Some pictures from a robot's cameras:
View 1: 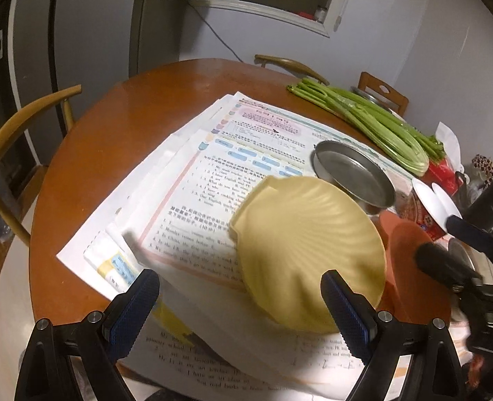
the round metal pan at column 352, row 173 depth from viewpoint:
30 cm
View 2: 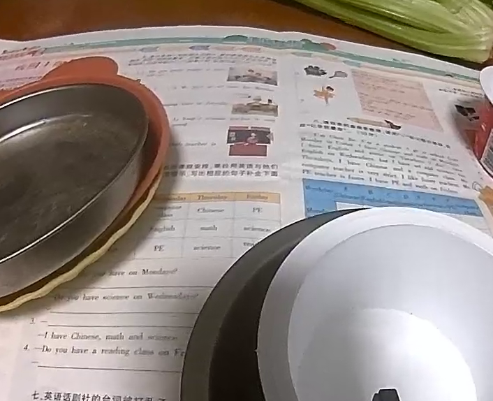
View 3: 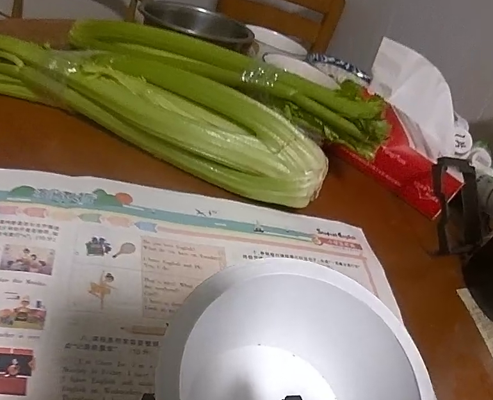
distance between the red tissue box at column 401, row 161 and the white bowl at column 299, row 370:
35 cm
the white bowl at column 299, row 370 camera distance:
16 cm
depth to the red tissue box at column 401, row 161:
45 cm
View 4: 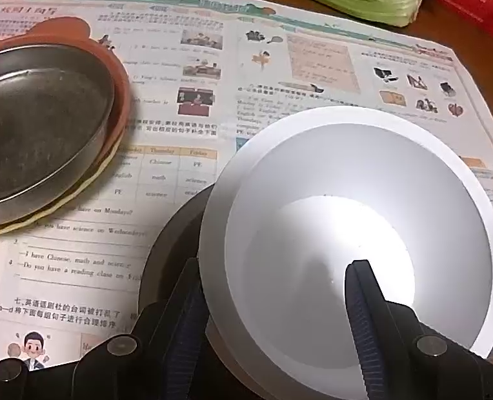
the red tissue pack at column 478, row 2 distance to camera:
43 cm
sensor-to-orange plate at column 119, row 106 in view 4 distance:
21 cm
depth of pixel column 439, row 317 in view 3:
34 cm
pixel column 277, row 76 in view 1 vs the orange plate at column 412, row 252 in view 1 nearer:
the orange plate at column 412, row 252 in view 1
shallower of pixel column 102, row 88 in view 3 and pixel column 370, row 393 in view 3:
pixel column 370, row 393 in view 3
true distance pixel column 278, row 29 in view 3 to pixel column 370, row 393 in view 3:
123 cm
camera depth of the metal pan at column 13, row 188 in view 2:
19 cm
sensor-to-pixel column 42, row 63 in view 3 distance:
33 cm
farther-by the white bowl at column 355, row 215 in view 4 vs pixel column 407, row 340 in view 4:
8 cm
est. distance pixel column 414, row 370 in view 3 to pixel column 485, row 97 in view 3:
89 cm
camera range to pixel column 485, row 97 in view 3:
80 cm
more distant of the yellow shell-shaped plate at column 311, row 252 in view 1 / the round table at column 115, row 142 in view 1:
the round table
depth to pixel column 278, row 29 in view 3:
120 cm
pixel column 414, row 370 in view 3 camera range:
14 cm
